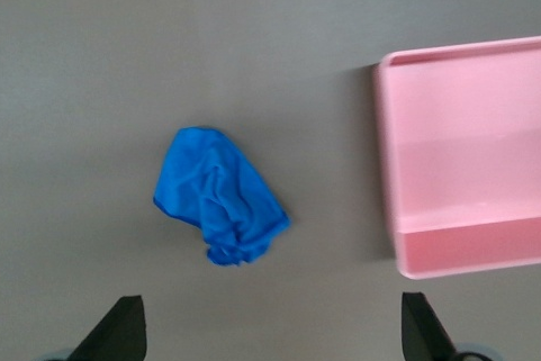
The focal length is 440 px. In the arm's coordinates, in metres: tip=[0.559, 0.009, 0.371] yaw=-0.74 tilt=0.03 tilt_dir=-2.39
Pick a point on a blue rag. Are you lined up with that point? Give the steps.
Blue rag: at (208, 187)
Going straight down, the gripper lands at: (292, 145)
Error right in the image ≈ -0.097 m
Error up in the image ≈ -0.042 m
Image right, in the arm's axes = (cos(yaw), sin(yaw)) = (cos(-0.74), sin(-0.74)) = (0.738, -0.674)
Image up, in the arm's axes = (-sin(yaw), cos(yaw)) = (0.674, 0.738)
Move = error right × image right + error up × image up = -0.097 × (0.738, -0.674) + (-0.042) × (0.674, 0.738) = (-0.100, 0.034) m
Goal = tip + move = (0.559, 0.009) + (-0.100, 0.034) = (0.459, 0.043) m
Length of the move = √((-0.100)² + 0.034²) = 0.106 m
Lined up (within 0.02 m)? 0.106 ≥ 0.02, so no
